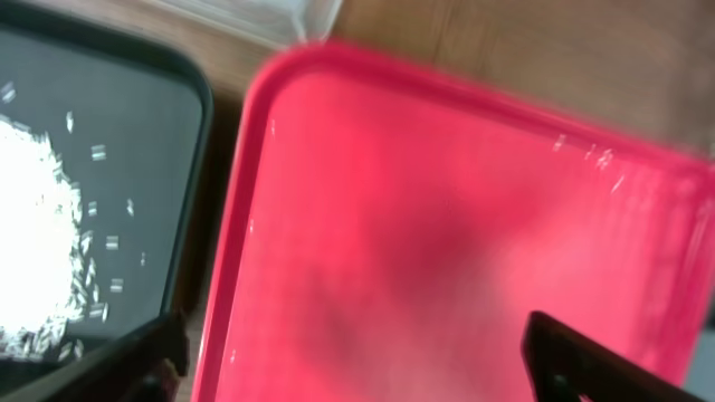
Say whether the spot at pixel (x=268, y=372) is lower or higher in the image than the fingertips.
In the image, the spot at pixel (x=268, y=372) appears lower than the fingertips.
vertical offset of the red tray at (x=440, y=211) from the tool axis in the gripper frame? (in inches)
Move 1.7 inches down.
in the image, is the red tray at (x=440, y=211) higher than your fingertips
Yes.
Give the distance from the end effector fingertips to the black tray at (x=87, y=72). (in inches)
Around 7.4 inches, I'd say.
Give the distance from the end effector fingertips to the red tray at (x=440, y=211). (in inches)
Around 6.5 inches, I'd say.
